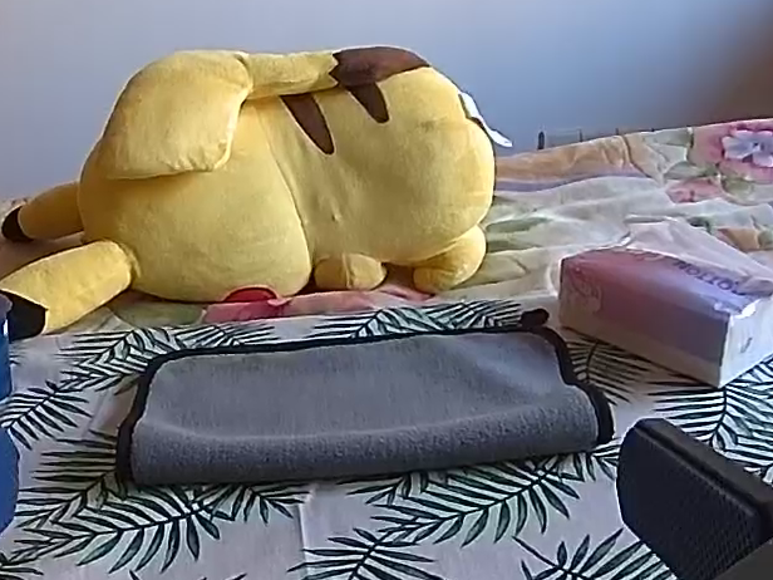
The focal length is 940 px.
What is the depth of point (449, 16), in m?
1.822
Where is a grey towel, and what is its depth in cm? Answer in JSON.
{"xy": [357, 404], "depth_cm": 58.6}
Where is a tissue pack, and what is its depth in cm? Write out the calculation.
Position in the image: (673, 315)
Edge pixels: (650, 361), (684, 259)
Size in the image = sqrt((684 - 650)^2 + (361 - 259)^2) = 108 px
Real size: about 7.5 cm
Distance = focal length * real size / size in the image = 940 * 7.5 / 108 = 65.3 cm
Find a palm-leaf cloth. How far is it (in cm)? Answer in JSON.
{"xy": [262, 575], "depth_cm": 43.7}
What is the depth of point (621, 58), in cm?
185.7
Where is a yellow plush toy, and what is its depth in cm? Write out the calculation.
Position in the image: (300, 187)
Edge pixels: (233, 51), (257, 290)
Size in the image = sqrt((257 - 233)^2 + (290 - 51)^2) = 240 px
Real size: about 21.8 cm
Distance = focal length * real size / size in the image = 940 * 21.8 / 240 = 85.4 cm
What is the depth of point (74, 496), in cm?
51.0
